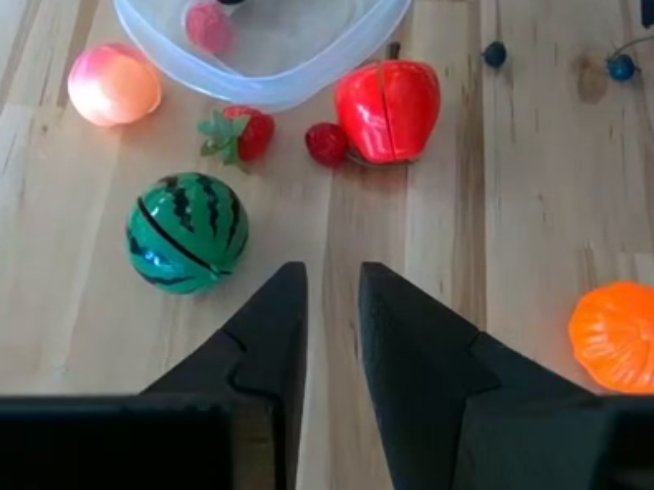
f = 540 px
(1) Tap the orange ball near (115, 78) on its side nearest the strawberry near (240, 128). Does it scoot right or left as the camera sees it?
(1) right
(2) left
Solution: (2)
(2) Imagine looking back at the camera from the far side of the scene. Would the orange ball near (115, 78) be on your right or left compared to the strawberry near (240, 128)?
(1) left
(2) right
Solution: (2)
(3) If I flick the striped green ball near (187, 222) sideways toward whichever left-or-right border of the image is farthest, does it go left or right?
(1) left
(2) right
Solution: (2)
